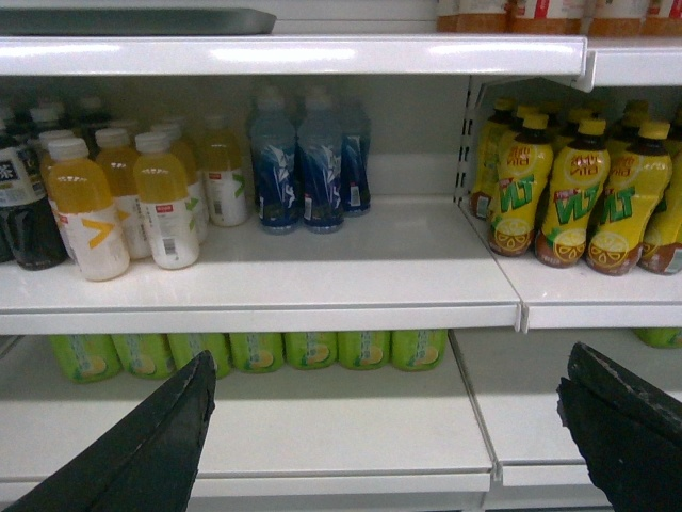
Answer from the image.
What's the z-distance of the surface at (364, 395) from the camera? Answer in a sentence.

The depth is 76.7cm.

Please report the distance between the lens and the surface at (103, 355). Tell me briefly.

Roughly 76.8cm from the viewpoint.

Tell me the distance from the camera to the surface at (328, 323). Tell me briefly.

About 55.3cm from the camera.

is the surface at (25, 156) nearer to camera compared to the surface at (545, 68)
True or false?

False.

I'd like the distance from the camera to the surface at (90, 277). Tell me briefly.

About 58.8cm.

How much distance separates the camera from the surface at (464, 426)? Tell me briefly.

Approximately 70.9cm.

